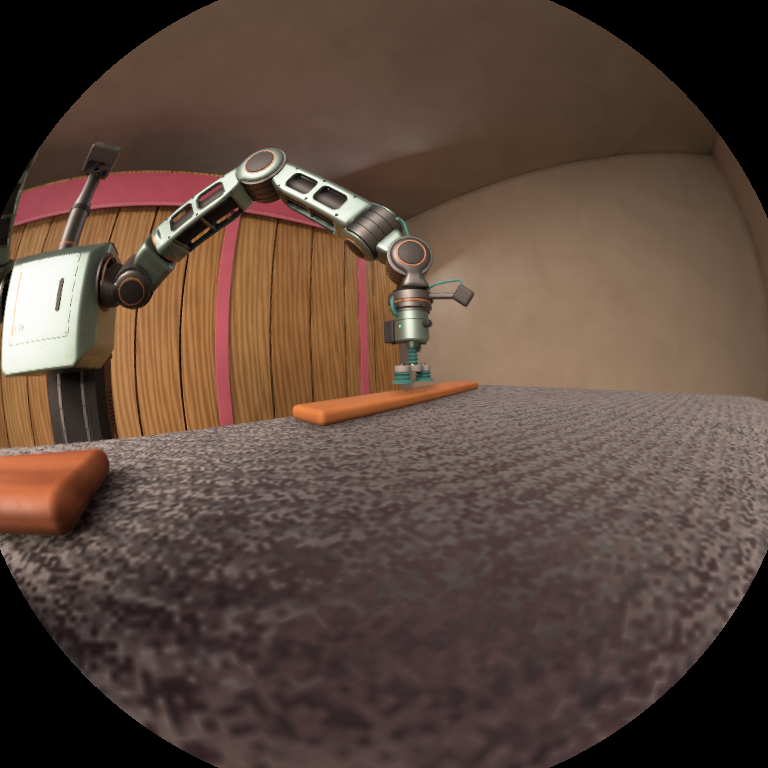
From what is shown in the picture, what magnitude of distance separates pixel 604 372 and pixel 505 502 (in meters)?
2.006

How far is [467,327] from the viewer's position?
221.0cm

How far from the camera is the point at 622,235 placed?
3.382 feet

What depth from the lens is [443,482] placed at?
4.27 inches

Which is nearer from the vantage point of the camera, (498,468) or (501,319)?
(498,468)

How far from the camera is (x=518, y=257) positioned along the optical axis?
5.715 ft

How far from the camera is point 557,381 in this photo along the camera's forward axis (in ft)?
5.367

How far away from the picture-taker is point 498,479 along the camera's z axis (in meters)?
0.105

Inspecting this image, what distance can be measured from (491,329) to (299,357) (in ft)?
5.225

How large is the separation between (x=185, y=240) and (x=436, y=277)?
241.4 centimetres

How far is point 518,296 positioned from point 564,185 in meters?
1.166

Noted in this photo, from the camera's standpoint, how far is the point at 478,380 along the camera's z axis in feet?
7.134

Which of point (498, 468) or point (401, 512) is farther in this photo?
point (498, 468)

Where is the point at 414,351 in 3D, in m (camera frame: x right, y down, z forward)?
(0.045, -0.048, 0.370)

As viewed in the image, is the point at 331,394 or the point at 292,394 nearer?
the point at 292,394

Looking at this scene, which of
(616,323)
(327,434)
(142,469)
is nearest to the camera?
(142,469)

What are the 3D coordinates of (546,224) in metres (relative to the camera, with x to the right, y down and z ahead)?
(1.346, -1.322, 1.488)

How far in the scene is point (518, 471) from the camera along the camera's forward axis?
109 mm

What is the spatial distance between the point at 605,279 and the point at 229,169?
313.0 cm

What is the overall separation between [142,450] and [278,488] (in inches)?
5.51

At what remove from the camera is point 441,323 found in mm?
2421

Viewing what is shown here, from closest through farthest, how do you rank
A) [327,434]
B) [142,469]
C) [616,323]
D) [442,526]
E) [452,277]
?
1. [442,526]
2. [142,469]
3. [327,434]
4. [616,323]
5. [452,277]

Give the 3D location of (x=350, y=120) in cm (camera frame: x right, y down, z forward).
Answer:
(-23.4, -184.3, 105.7)
